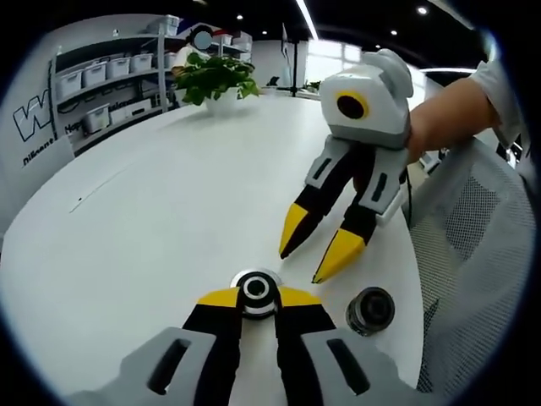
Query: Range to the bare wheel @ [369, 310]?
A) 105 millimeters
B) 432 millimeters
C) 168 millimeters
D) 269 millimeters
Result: A
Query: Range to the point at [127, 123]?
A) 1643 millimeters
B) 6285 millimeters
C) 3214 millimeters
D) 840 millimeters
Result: A
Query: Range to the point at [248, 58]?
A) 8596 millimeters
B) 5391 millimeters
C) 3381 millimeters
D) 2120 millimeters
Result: C
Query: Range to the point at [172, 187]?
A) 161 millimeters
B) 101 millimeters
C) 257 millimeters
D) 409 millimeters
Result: C
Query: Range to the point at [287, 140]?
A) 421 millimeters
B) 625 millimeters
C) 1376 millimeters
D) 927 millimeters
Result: A
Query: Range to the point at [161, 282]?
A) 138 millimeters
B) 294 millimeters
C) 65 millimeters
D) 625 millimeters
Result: A
